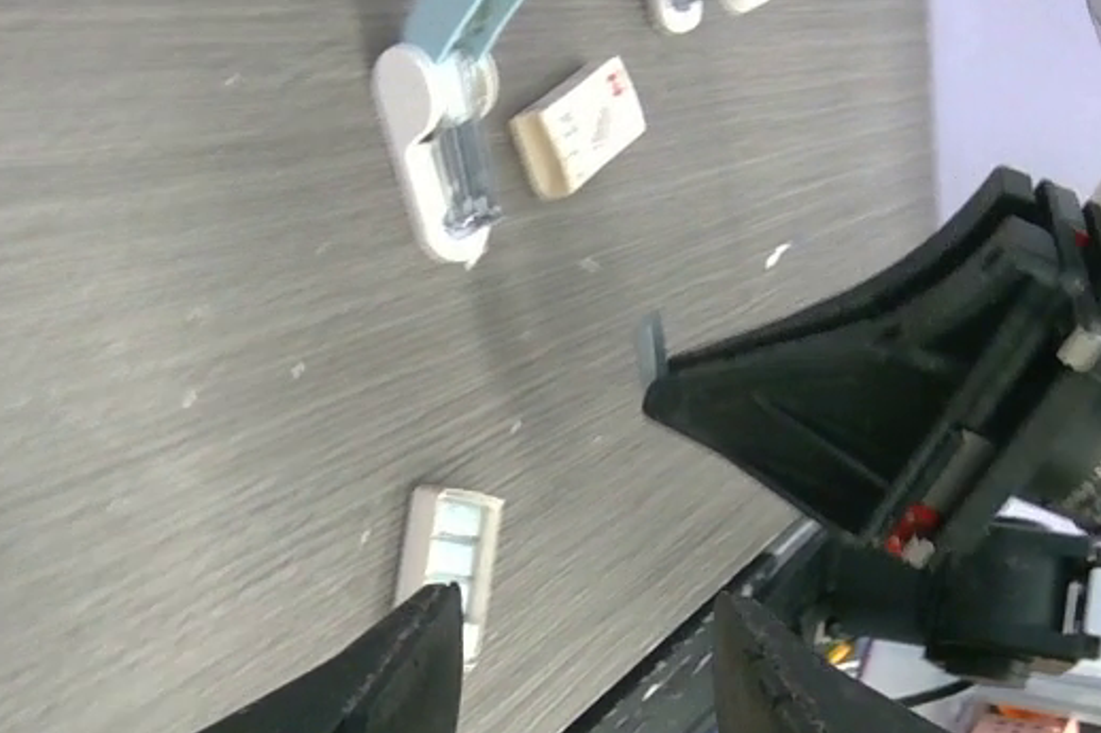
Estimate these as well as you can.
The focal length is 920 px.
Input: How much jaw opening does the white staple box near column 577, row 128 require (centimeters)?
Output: approximately 3.4 cm
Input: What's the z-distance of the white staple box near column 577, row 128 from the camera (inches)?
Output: approximately 13.0 in
